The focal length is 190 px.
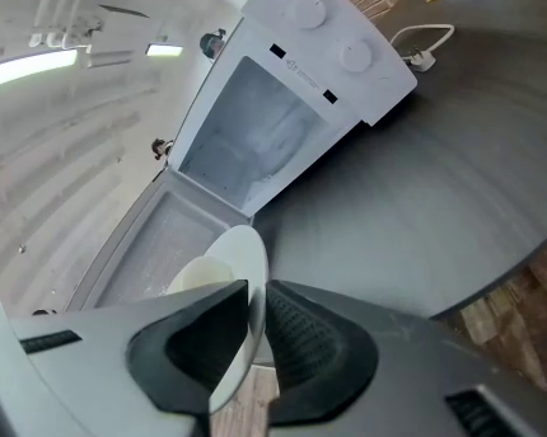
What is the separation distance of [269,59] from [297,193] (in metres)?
0.247

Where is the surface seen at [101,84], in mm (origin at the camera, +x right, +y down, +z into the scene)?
(-2995, -2221, 2032)

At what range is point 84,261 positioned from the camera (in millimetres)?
3839

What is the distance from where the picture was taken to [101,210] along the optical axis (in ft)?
13.163

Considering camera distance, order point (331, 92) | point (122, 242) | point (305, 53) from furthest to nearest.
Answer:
point (122, 242) > point (331, 92) > point (305, 53)

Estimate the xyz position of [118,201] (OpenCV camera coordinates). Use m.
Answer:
(-4.079, -0.322, 4.155)

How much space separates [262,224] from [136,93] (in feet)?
16.696

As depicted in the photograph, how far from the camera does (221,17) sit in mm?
2721

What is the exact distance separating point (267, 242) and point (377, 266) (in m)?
0.227

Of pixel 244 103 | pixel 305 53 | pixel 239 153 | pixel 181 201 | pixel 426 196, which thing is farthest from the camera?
pixel 239 153

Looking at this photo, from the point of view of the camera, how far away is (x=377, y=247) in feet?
0.621

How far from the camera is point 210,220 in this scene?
0.413 meters

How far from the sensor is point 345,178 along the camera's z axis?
0.281 meters

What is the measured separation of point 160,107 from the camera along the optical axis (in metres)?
3.766

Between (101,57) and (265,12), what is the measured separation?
2.788 meters

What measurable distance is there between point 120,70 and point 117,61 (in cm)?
119.8

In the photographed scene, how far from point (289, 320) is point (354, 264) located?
135 mm

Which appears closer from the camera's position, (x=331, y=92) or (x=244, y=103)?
(x=331, y=92)

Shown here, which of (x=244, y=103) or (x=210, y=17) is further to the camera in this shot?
(x=210, y=17)

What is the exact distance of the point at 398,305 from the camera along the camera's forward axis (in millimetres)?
145

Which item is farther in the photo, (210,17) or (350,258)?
(210,17)

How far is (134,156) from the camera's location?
4.003 metres

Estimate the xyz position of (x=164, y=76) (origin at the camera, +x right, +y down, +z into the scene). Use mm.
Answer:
(-2645, -3395, 3417)
